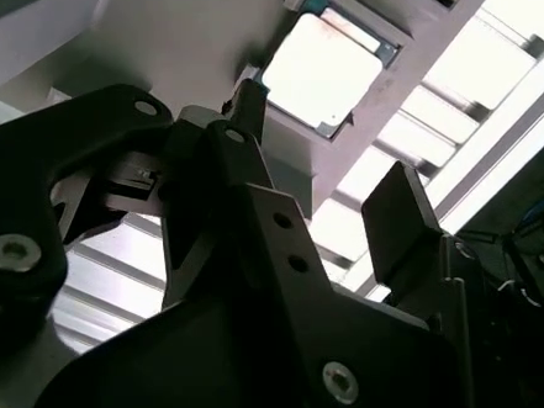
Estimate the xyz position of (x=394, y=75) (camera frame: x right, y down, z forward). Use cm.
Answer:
(5.7, -6.0, 22.5)

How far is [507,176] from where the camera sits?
260mm

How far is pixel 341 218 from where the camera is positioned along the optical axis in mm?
285

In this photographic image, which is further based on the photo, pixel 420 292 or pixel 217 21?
pixel 217 21

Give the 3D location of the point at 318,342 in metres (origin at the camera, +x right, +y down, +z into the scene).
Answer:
(0.007, 0.020, 0.071)

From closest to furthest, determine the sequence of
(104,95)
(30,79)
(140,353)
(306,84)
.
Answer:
(140,353) < (104,95) < (306,84) < (30,79)

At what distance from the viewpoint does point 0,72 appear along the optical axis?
15.1 centimetres

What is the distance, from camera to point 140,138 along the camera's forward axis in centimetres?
10.5

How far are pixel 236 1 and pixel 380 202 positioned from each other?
0.386ft

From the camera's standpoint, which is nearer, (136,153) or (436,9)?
(136,153)

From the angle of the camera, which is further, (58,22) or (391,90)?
(391,90)

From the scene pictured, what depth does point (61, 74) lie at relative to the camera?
0.24 m

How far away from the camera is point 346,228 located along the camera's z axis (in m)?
0.29

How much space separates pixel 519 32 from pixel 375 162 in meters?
0.09

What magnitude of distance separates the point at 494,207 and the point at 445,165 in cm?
112.2

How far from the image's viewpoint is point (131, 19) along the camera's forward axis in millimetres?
219

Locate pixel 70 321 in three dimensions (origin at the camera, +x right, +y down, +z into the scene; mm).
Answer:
(-140, 81, 349)

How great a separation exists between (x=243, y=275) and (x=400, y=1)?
168mm

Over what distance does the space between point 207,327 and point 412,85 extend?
0.19 meters

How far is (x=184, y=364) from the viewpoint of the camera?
68 mm

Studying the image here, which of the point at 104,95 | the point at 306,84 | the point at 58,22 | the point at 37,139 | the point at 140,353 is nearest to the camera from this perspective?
the point at 140,353

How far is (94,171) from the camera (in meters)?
0.10

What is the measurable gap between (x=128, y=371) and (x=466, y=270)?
80 millimetres
